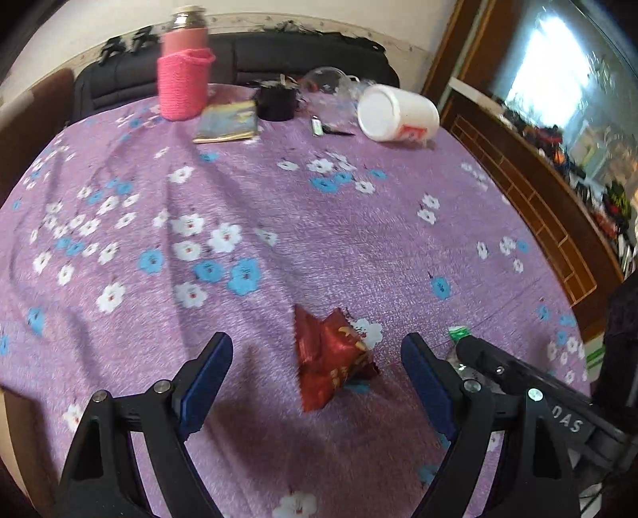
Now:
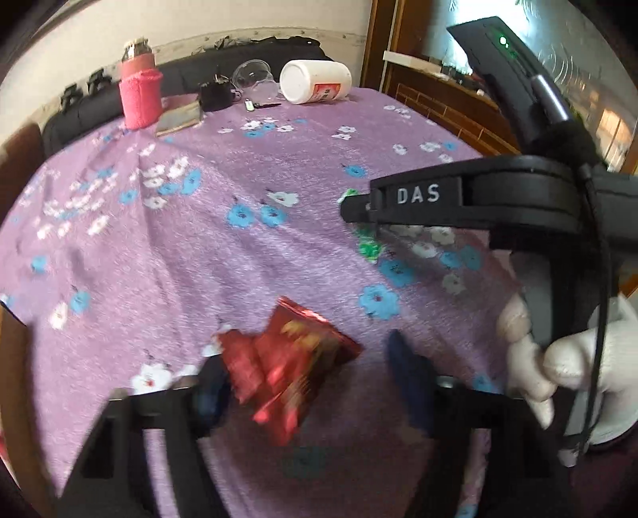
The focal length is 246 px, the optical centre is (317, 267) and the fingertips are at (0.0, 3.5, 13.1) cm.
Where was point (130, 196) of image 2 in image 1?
[154, 261]
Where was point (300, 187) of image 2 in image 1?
[386, 312]
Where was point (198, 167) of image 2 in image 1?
[256, 256]
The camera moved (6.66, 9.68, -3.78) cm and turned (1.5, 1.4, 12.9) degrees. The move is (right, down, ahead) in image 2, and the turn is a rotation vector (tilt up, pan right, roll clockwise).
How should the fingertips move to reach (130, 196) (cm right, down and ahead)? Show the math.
Same point in image 1: (154, 261)
Lens distortion: too large to triangulate
Depth by eye ≈ 18.2 cm
Right of the camera ≈ -18.4 cm
Down from the camera ≈ -7.1 cm
From the fingertips = (right, down, depth) - fingertips = (-18.4, -7.1, 18.2) - (0.0, 3.5, 13.1) = (-18.4, -10.6, 5.1) cm
Between the fingers? no
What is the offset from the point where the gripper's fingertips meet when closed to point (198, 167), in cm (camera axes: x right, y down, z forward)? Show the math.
Same point in image 1: (256, 256)
Lens distortion: too large to triangulate
Depth by eye ≈ 20.4 cm
Right of the camera ≈ -11.5 cm
Down from the camera ≈ -9.7 cm
From the fingertips = (right, down, depth) - fingertips = (-11.5, -9.7, 20.4) - (0.0, 3.5, 13.1) = (-11.5, -13.2, 7.3) cm
Between the fingers? no
